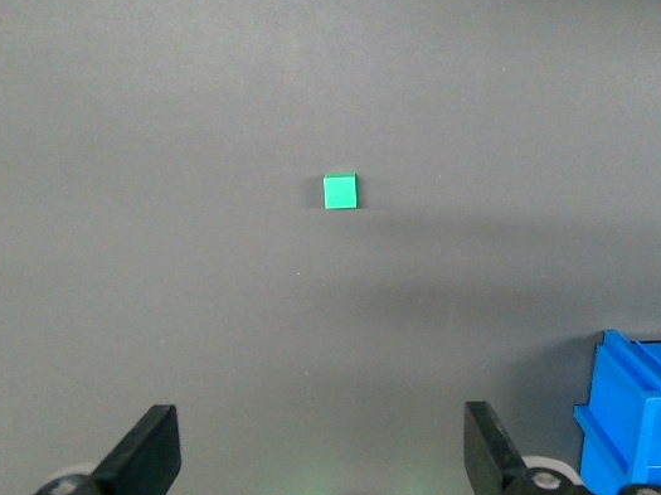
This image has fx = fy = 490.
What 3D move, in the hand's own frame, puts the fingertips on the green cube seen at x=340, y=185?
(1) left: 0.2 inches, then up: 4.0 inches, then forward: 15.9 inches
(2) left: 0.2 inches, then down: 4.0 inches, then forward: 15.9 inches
(1)
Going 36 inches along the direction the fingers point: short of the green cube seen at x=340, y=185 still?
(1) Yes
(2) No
(2)
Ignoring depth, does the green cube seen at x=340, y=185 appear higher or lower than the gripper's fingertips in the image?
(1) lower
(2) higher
(2)
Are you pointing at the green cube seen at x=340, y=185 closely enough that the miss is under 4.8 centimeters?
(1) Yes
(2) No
(2)
